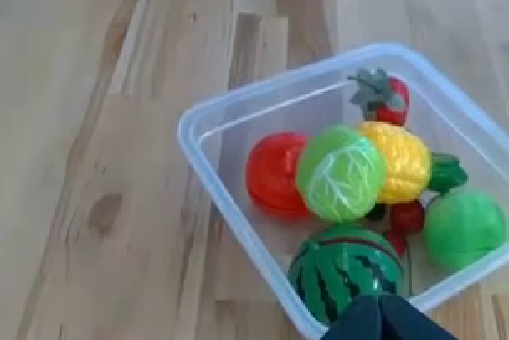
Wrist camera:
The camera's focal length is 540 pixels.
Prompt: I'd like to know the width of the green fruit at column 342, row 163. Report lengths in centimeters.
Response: 4.6

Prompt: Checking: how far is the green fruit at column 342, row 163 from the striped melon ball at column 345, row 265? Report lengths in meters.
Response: 0.053

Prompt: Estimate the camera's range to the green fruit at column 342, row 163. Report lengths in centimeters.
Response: 28.4

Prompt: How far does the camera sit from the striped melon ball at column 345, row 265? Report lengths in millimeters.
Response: 275

